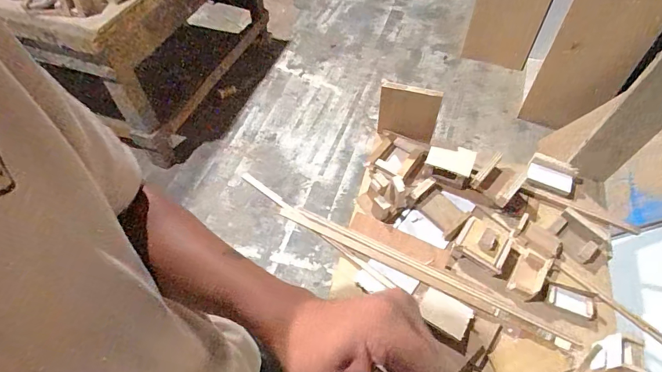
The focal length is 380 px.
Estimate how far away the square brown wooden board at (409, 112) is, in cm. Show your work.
Edge pixels: (379, 106), (437, 118)
Physical span ≈ 13.3 cm
Apparent span = √((437 − 379)² + (118 − 106)²) = 59 px
Depth = focal length × physical span / apparent span = 380 × 13.3 / 59 = 85.7 cm
